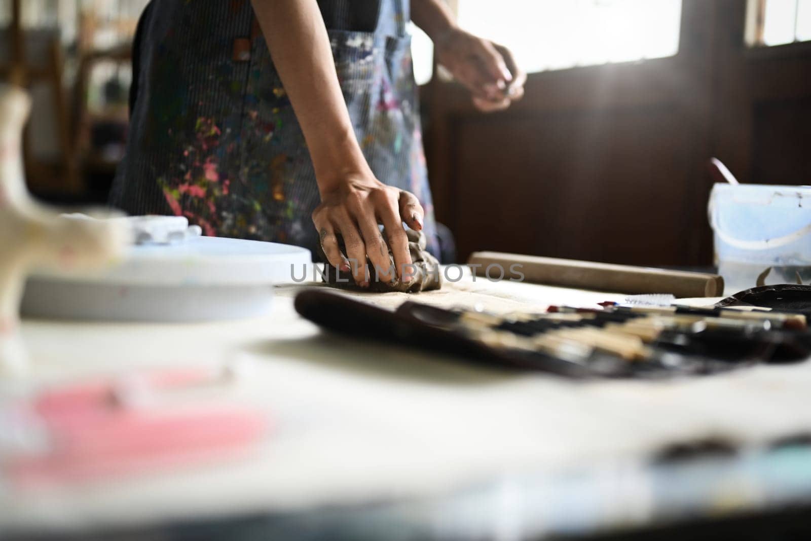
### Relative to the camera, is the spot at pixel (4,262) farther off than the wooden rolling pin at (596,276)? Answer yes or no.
No.

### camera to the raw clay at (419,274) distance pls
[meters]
1.35m.

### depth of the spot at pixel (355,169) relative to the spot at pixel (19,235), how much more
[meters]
By about 0.57m.

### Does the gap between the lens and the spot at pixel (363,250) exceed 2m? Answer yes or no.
No.

